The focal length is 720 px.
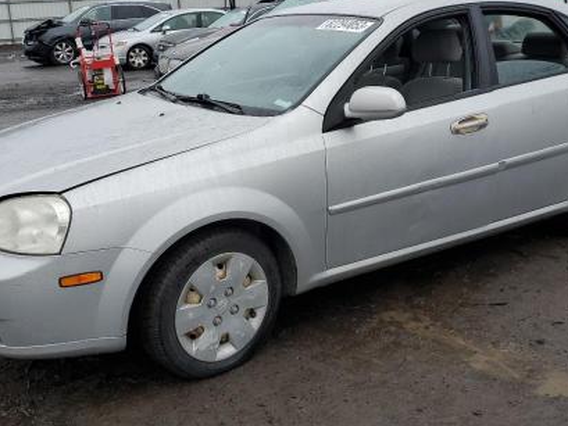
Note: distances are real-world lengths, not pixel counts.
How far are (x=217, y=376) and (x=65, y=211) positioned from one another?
0.97m

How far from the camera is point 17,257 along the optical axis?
2686 millimetres

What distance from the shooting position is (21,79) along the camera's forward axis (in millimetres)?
16059

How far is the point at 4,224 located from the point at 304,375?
1377 mm

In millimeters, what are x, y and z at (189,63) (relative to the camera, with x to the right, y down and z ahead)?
(-574, -912, 4344)

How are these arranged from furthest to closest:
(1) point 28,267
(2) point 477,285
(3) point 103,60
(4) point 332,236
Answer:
(3) point 103,60 > (2) point 477,285 > (4) point 332,236 > (1) point 28,267

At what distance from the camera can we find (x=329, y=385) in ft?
9.96

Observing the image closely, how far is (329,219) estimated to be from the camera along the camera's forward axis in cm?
325

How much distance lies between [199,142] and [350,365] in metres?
1.18

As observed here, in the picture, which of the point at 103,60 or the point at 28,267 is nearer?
the point at 28,267

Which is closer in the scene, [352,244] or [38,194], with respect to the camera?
[38,194]

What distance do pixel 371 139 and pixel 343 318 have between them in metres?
0.94

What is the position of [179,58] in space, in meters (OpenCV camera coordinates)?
(-1.71, -2.53, 11.73)

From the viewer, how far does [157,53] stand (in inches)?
645

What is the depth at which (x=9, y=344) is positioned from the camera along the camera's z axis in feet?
9.12

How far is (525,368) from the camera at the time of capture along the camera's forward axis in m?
3.11

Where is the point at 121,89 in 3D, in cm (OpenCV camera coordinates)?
(-289, -220, 1273)

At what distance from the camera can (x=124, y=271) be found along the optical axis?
2.77 m

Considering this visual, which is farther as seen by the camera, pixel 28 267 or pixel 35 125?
pixel 35 125

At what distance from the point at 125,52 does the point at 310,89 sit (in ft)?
47.9

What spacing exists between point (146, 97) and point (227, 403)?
185 cm

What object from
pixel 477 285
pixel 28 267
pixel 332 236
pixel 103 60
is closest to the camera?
pixel 28 267

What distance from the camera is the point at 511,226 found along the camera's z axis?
400 cm
